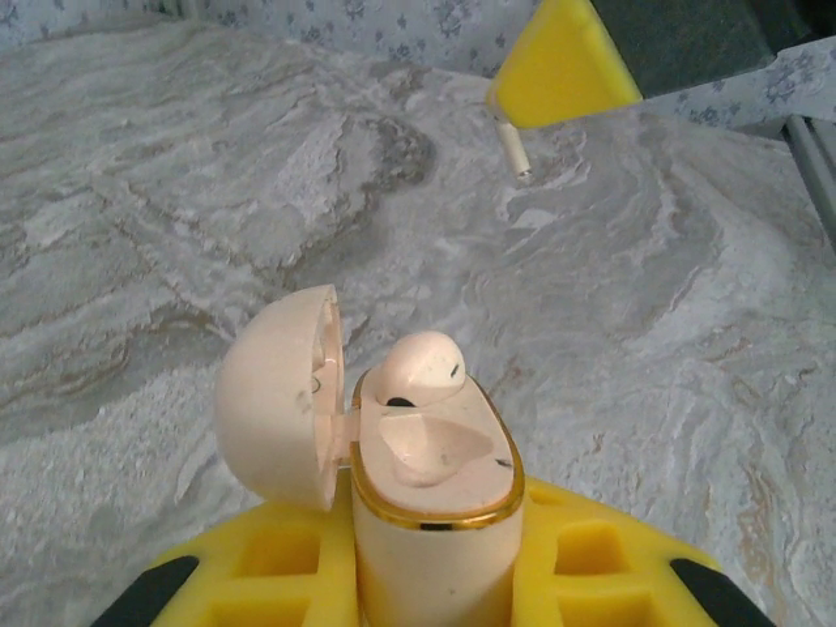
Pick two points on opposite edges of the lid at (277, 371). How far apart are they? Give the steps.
Real span ≈ 2.6 cm
Opposite edges: (274, 302), (285, 499)
Span in the image = √((285 − 274)² + (499 − 302)²) = 197 px
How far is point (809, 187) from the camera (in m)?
0.419
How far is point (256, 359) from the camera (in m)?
0.062
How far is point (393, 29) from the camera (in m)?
0.550
